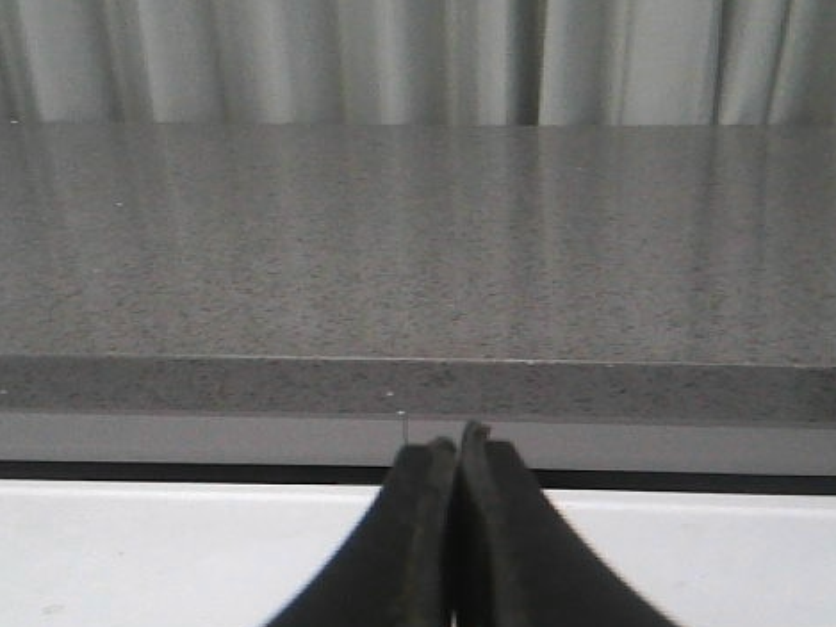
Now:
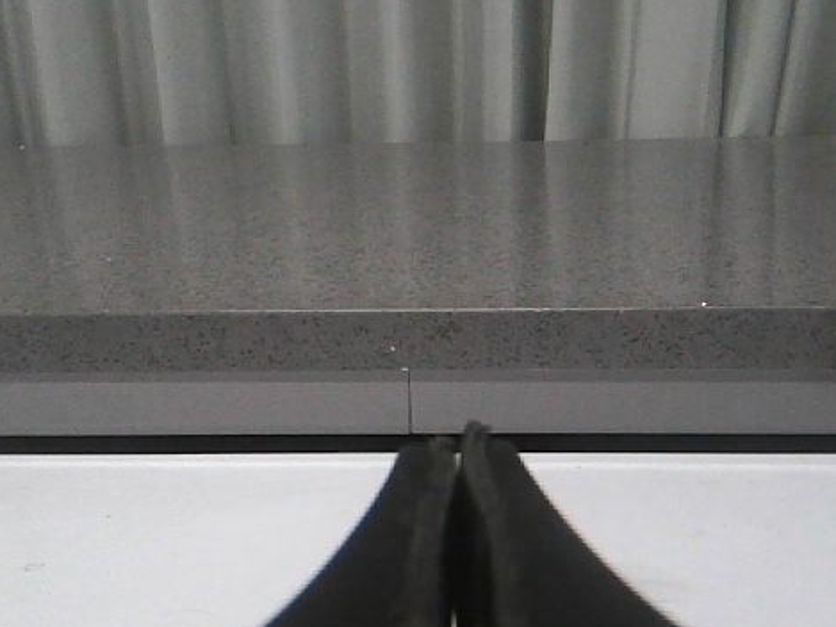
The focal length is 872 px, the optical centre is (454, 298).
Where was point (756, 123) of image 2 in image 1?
[751, 109]
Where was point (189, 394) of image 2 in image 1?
[194, 432]
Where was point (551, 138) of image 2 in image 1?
[545, 122]
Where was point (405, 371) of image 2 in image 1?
[402, 414]
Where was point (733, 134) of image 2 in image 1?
[727, 122]
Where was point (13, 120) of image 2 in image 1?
[2, 92]
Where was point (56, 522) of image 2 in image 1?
[70, 563]
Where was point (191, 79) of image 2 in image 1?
[183, 55]
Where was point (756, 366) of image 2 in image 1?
[738, 417]
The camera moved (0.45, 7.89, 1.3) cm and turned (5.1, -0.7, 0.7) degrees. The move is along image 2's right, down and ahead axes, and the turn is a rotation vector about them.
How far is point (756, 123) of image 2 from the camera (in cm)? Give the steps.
In image 1: (751, 109)
Lens distortion: small
Without the rotation = (751, 109) rotated by (-5.1, 0.7, -0.7) degrees = (756, 185)
Disparity in y = 185 - 123 = 62 px
Pixels from centre = 185 - 298 = -113 px
Depth = (focal length * move down - pixels from centre * move ahead) / disparity = (872 * 7.89 - (-113) * 1.3) / 62 = (6880.08 - (-146.9)) / 62 = 7026.98 / 62 = 113.3 cm
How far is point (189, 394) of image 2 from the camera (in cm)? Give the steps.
In image 1: (194, 432)
Lens distortion: small
Without the rotation = (194, 432) rotated by (-5.1, 0.7, -0.7) degrees = (203, 515)
Disparity in y = 515 - 394 = 121 px
Pixels from centre = 515 - 298 = 217 px
Depth = (focal length * move down - pixels from centre * move ahead) / disparity = (872 * 7.89 - 217 * 1.3) / 121 = (6880.08 - 282.1) / 121 = 6597.98 / 121 = 54.5 cm
